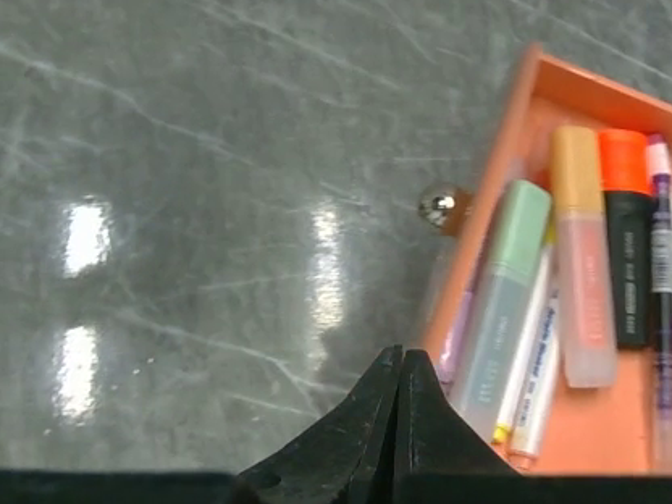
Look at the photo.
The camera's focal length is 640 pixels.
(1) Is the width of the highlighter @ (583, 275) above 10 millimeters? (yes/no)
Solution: Yes.
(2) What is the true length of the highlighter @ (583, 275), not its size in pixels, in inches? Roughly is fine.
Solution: 5 inches.
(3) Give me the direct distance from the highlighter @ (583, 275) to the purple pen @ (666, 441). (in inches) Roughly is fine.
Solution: 3 inches.
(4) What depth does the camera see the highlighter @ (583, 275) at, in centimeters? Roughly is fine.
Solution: 27 centimeters.
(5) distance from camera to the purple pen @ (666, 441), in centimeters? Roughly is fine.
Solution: 28 centimeters.
